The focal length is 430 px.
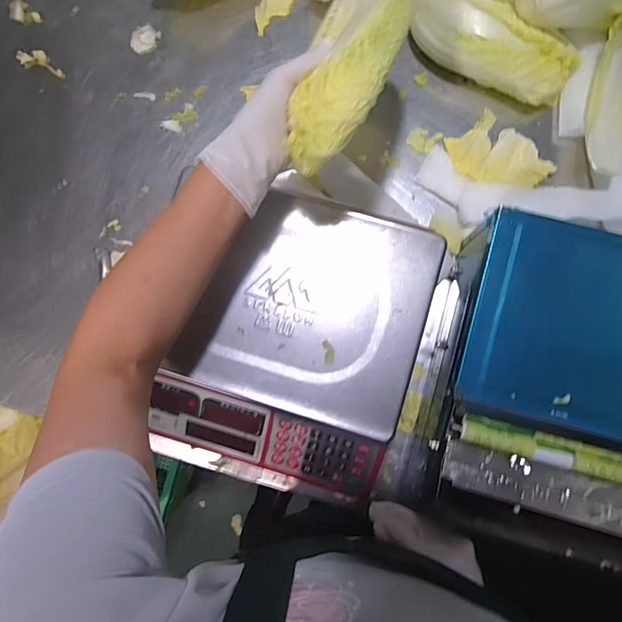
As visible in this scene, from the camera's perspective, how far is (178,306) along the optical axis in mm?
362

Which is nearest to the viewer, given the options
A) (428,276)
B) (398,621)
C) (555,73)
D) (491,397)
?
(398,621)

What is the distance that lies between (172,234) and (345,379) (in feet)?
0.716

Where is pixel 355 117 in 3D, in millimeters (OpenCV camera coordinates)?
(35, -150, 331)

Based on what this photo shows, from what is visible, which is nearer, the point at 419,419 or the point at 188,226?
the point at 188,226

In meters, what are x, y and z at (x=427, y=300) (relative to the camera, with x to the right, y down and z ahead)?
(0.120, -0.011, 0.442)

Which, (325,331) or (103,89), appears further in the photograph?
(103,89)

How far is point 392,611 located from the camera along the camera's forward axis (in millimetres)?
263

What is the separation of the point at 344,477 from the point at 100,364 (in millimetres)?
295

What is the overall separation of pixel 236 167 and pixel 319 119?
7.9 centimetres

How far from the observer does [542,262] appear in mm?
381

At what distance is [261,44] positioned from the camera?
58.9 cm

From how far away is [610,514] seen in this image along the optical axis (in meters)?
0.362

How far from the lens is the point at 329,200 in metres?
0.557

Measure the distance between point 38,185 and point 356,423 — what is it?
52.8 centimetres

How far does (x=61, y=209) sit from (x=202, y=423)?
350mm

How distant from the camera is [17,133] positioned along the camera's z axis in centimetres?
61.2

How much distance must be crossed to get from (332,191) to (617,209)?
1.139 feet

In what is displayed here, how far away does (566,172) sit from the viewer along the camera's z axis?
0.565 metres

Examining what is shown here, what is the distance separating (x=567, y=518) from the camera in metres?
0.365

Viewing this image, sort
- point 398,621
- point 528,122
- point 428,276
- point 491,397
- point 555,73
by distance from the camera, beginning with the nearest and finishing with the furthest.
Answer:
point 398,621 < point 491,397 < point 428,276 < point 555,73 < point 528,122

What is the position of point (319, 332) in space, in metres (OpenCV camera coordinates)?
(0.010, 0.022, 0.449)

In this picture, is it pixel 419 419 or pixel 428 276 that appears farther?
pixel 419 419
